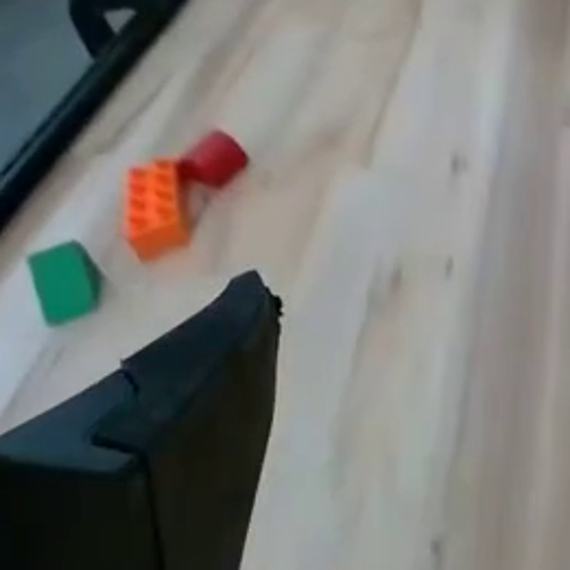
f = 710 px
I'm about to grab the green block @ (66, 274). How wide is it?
~3.3 centimeters
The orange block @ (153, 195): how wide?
~3.6 centimeters
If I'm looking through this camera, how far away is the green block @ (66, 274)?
~39.1 centimeters
